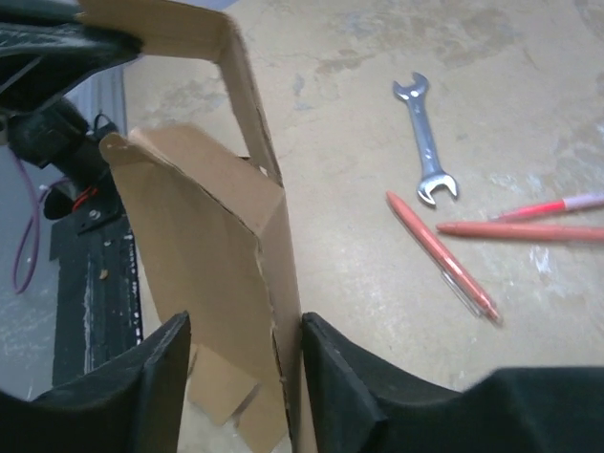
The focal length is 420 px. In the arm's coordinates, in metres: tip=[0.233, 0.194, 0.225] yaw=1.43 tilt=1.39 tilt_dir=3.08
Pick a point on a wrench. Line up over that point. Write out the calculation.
Wrench: pixel (437, 179)
Going straight down, the gripper lands at: (360, 406)
Offset right in the picture ≈ 0.098 m
Offset up in the picture ≈ 0.188 m
Picture right, in the arm's axes = (cos(yaw), sin(yaw)) = (cos(1.43), sin(1.43)) = (0.140, 0.990)
Picture up, in the arm's axes = (-sin(yaw), cos(yaw)) = (-0.990, 0.140)
Move = offset right × picture right + offset up × picture up = 0.098 × (0.140, 0.990) + 0.188 × (-0.990, 0.140) = (-0.172, 0.123) m
Target = tip + move = (0.233, 0.194) + (-0.172, 0.123) = (0.061, 0.317) m
Length of the move = √((-0.172)² + 0.123²) = 0.211 m
Already lined up (within 0.02 m)? 0.211 ≥ 0.02, so no
